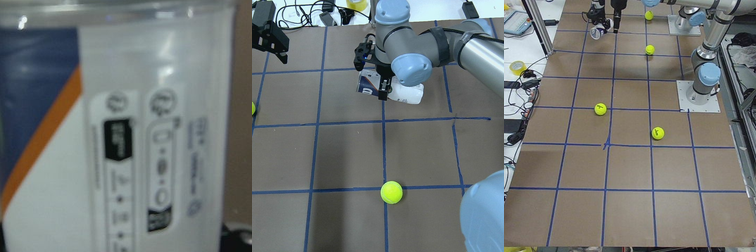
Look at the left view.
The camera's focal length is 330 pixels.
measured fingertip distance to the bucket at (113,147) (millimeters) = 79
